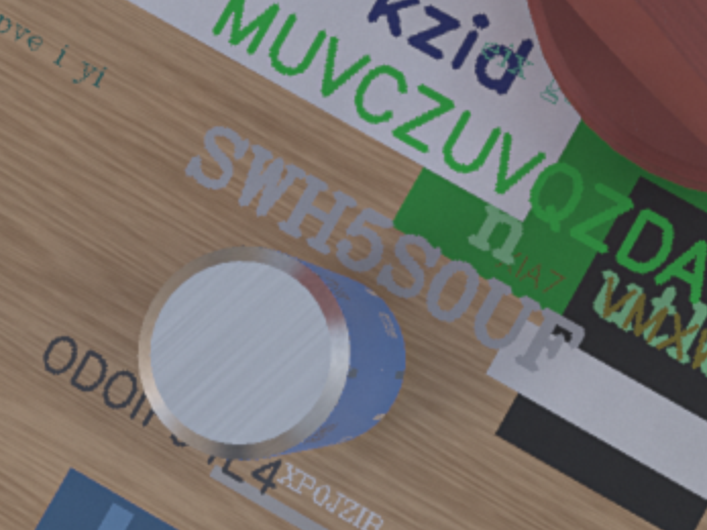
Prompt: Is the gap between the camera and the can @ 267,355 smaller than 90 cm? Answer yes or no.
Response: Yes

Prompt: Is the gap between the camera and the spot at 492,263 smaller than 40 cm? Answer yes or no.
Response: No

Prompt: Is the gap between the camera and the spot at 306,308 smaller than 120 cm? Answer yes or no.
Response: Yes

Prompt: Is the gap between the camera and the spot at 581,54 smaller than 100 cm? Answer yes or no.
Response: Yes

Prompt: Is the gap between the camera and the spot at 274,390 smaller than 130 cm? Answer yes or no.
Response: Yes

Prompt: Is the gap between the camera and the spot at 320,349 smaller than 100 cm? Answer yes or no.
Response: Yes

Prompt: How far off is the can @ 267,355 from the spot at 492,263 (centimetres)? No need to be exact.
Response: 14

